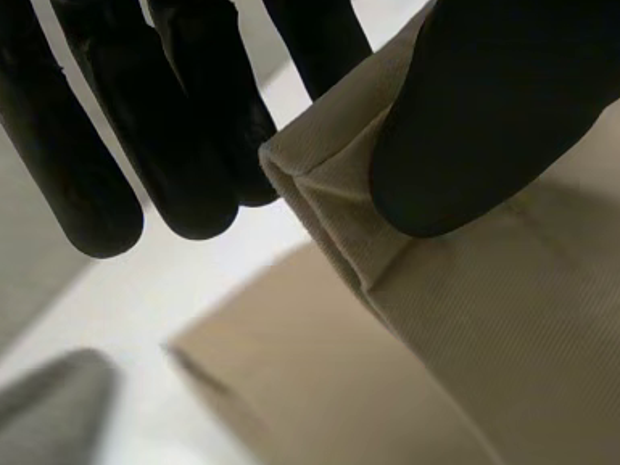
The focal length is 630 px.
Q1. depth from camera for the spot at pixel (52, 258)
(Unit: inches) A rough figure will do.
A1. I'd say 26 in.

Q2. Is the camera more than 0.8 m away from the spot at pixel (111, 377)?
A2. no

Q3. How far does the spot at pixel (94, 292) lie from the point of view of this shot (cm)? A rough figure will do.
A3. Maybe 62 cm.

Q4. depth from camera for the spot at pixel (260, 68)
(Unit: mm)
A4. Estimated at 777 mm.

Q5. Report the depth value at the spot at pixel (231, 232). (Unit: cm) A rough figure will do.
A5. Approximately 52 cm.

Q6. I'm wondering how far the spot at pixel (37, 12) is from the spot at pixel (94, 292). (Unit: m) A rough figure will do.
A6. Looks like 0.29 m.

